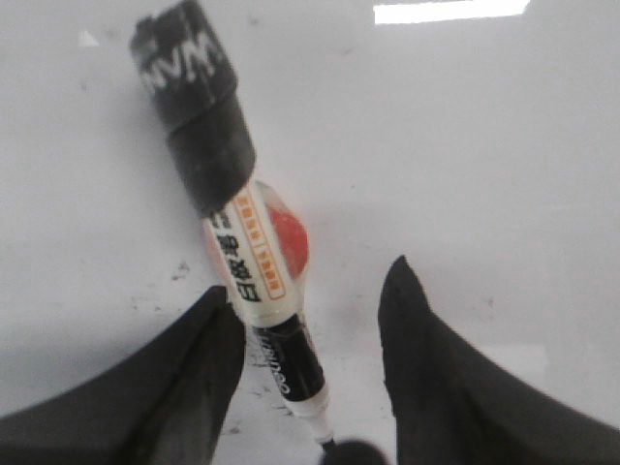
Query: I'd like to know which is nearer the camera: the surface at [268, 439] or the surface at [319, 242]. Answer in a sentence.
Result: In the depth comparison of the surface at [268, 439] and the surface at [319, 242], the closer one is the surface at [319, 242].
Query: Does the camera see the surface at [77, 345] from a shorter distance than the surface at [424, 101]?
Result: no
Query: Tell me the distance from the viewpoint to the surface at [350, 439]. [cm] Answer in a sentence.
Result: The camera is separated from the surface at [350, 439] by 18.0 centimetres.
Query: What is the distance between the surface at [424, 101] and the surface at [539, 433], measured point to point? [cm] Answer in a sentence.
Result: Taking depth into account, the surface at [424, 101] and the surface at [539, 433] are 9.3 centimetres apart.
